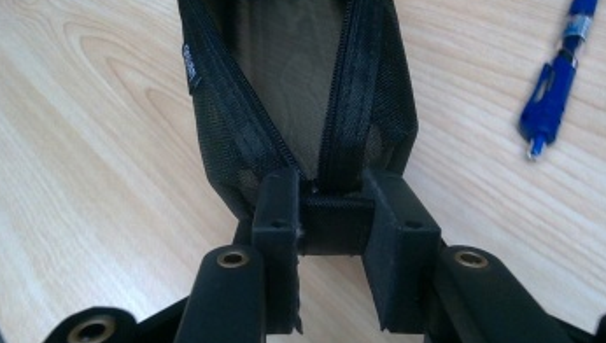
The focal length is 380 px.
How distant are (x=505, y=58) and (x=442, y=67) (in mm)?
33

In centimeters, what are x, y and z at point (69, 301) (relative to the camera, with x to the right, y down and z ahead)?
(-10.2, 5.7, 16.0)

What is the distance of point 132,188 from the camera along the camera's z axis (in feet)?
0.623

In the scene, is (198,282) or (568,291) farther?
(568,291)

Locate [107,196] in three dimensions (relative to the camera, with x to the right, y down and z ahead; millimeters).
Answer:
(-99, 13, 189)

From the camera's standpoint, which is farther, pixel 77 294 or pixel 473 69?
pixel 473 69

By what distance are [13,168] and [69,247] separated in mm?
72

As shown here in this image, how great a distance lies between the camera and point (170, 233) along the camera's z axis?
0.173m

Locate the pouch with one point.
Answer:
(298, 79)

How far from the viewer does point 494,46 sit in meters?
0.211

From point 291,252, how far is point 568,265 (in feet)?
0.407

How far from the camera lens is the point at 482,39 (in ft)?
0.704

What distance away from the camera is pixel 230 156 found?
0.382 feet

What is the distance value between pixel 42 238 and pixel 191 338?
170 mm

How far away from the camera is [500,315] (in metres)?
0.057

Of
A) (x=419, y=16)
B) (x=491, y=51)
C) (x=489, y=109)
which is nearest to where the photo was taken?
(x=489, y=109)

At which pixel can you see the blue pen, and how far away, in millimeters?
(561, 63), 186 millimeters

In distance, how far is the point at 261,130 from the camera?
0.362 ft

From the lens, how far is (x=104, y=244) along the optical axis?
0.571ft
